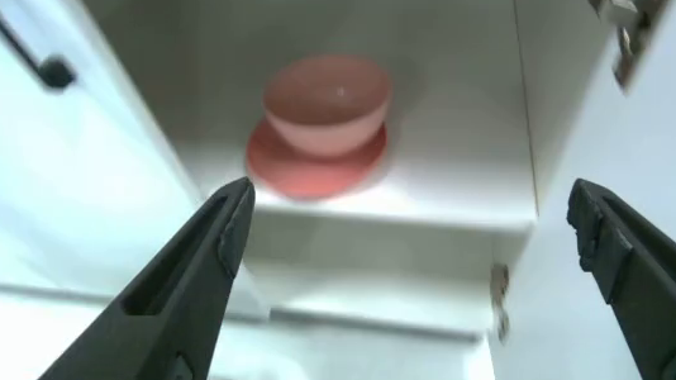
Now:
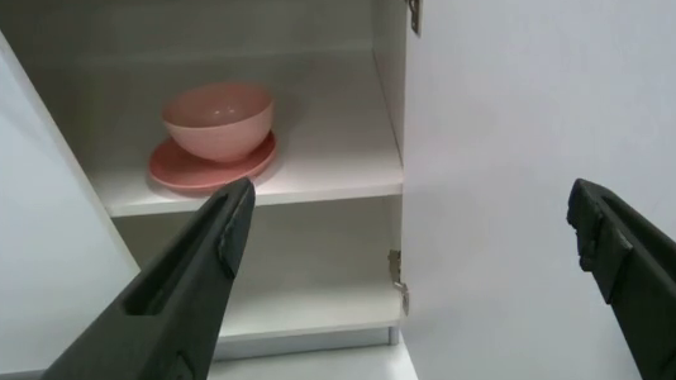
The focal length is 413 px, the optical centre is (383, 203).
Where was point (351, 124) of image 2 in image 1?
[478, 120]
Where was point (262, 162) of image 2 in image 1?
[370, 164]
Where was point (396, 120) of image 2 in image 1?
[539, 133]
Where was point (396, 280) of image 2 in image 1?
[497, 302]
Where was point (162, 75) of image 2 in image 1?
[268, 18]
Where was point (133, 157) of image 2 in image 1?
[232, 131]
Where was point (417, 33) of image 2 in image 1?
[621, 84]
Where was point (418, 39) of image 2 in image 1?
[621, 87]
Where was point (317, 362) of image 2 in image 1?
[395, 342]
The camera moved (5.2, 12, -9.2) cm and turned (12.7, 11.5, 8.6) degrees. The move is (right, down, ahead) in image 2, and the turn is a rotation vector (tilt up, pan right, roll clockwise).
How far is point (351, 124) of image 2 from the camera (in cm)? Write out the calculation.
Match in image 1: (478, 120)
Lens distortion: small
With the camera's turn undone = (478, 120) rotated by (-12.7, -11.5, -8.6) degrees = (386, 207)
Disparity in y = 207 - 124 = 83 px
Pixels from centre = 207 - 203 = 4 px
Depth = (focal length * move down - pixels from centre * move ahead) / disparity = (413 * 12 - 4 * (-9.2)) / 83 = (4956 - (-36.8)) / 83 = 4992.8 / 83 = 60.2 cm
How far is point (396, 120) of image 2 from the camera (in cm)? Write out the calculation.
Match in image 1: (539, 133)
Lens distortion: small
With the camera's turn undone = (539, 133) rotated by (-12.7, -11.5, -8.6) degrees = (443, 211)
Disparity in y = 211 - 120 = 91 px
Pixels from centre = 211 - 203 = 8 px
Depth = (focal length * move down - pixels from centre * move ahead) / disparity = (413 * 12 - 8 * (-9.2)) / 91 = (4956 - (-73.6)) / 91 = 5029.6 / 91 = 55.3 cm
